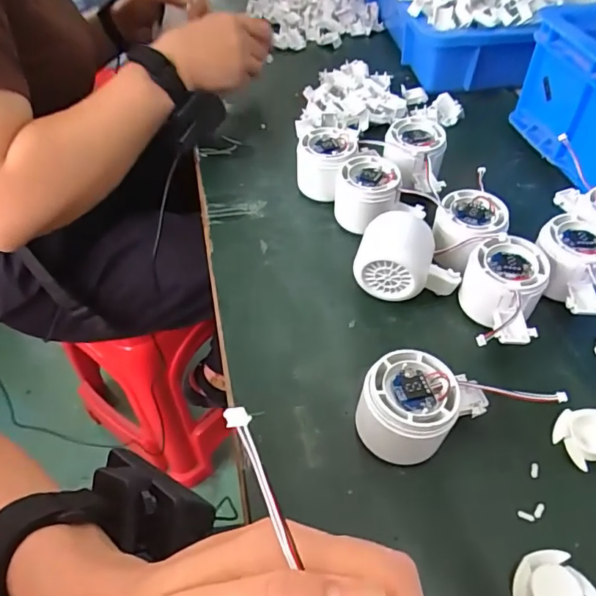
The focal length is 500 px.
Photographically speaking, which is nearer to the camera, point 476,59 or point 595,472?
point 595,472

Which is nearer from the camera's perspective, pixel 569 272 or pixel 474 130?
pixel 569 272

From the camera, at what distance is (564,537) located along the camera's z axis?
29.3 cm

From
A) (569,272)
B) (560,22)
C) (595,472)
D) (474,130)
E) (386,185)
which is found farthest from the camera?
(474,130)

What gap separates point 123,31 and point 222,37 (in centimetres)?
25.7

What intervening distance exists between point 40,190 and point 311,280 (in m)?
0.241

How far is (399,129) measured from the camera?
483 millimetres

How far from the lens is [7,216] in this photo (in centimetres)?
43.3

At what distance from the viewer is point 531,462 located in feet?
1.061

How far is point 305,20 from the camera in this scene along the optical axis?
29.69 inches

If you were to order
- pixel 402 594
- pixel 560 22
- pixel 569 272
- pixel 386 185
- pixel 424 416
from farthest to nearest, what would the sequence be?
pixel 560 22, pixel 386 185, pixel 569 272, pixel 424 416, pixel 402 594

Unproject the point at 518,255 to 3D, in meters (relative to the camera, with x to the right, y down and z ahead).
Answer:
(0.169, -0.033, 0.377)

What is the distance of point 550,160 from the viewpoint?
0.518 m

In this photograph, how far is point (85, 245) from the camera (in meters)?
0.638

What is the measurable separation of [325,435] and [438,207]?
211mm

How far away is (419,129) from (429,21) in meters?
0.193

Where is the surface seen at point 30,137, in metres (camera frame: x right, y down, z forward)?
(-0.227, -0.137, 0.429)

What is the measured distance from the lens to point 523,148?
0.551 m

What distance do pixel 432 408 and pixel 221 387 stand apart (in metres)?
0.659

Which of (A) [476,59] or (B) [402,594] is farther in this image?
(A) [476,59]

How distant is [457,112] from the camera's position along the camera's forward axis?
584mm

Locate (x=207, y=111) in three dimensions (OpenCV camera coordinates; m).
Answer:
(-0.091, -0.190, 0.508)

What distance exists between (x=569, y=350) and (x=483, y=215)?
127mm
